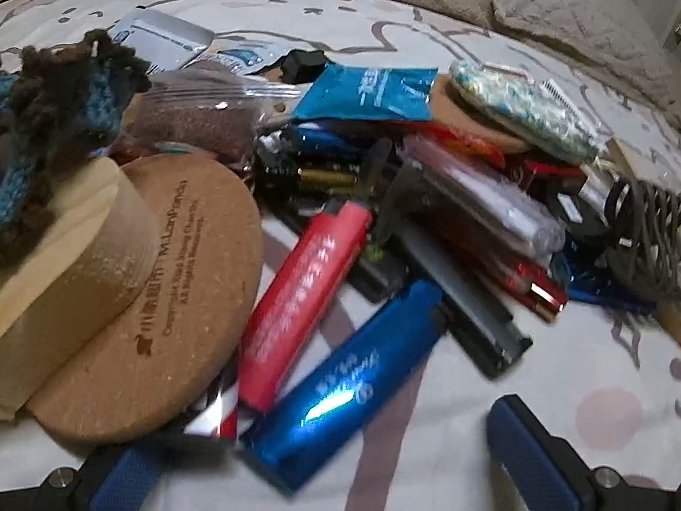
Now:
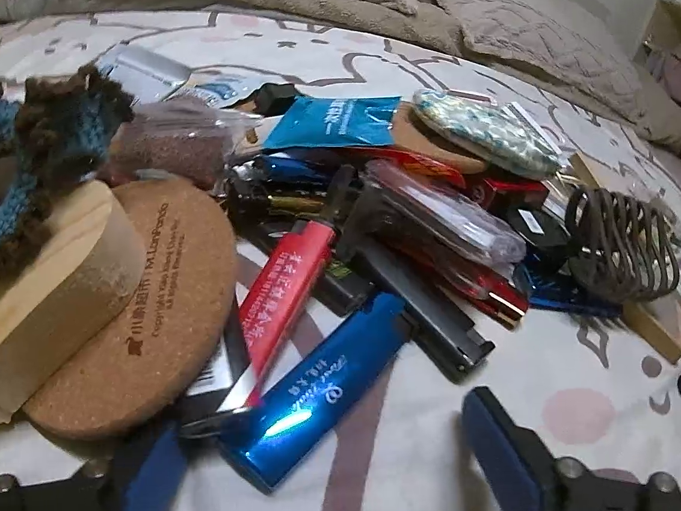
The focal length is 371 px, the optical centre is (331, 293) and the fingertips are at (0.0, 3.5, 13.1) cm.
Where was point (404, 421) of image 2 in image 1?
[435, 421]
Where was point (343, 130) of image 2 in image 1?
[378, 101]
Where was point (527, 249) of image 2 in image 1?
[566, 238]
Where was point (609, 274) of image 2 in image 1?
[647, 270]
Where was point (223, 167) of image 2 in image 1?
[251, 139]
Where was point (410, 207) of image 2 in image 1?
[451, 188]
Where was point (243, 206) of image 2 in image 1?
[271, 180]
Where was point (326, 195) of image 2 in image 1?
[360, 170]
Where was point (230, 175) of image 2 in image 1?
[255, 146]
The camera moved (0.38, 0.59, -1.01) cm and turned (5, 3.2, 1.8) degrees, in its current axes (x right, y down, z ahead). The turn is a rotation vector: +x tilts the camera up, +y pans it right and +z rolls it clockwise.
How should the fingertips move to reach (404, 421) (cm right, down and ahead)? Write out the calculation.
Match in image 1: (435, 421)
Lens distortion: small
Corrected for the turn = (435, 421) rotated by (-5, -3.2, -1.8) degrees = (421, 453)
Shift in y = 453 - 421 = 32 px
Pixels from centre = 453 - 293 = 160 px
Depth = (focal length · move down - pixels from centre · move ahead) / shift = (371 · 0.59 - 160 · (-1.01)) / 32 = (218.89 - (-161.6)) / 32 = 380.49 / 32 = 11.9 cm
Right of the camera ≈ 2.5 cm
Down from the camera ≈ 4.4 cm
Offset = (right, down, depth) - fingertips = (2.5, 4.4, 11.9) - (0.0, 3.5, 13.1) = (2.5, 0.9, -1.2) cm
Is that point where the fingertips would close? maybe
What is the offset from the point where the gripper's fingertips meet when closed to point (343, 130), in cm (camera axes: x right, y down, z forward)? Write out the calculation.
Match in image 1: (378, 101)
Lens distortion: too large to triangulate
Estimated depth ≈ 17.1 cm
Right of the camera ≈ 0.6 cm
Down from the camera ≈ -8.1 cm
Offset = (right, down, depth) - fingertips = (0.6, -8.1, 17.1) - (0.0, 3.5, 13.1) = (0.6, -11.6, 4.0) cm
Is that point where the fingertips would close? no
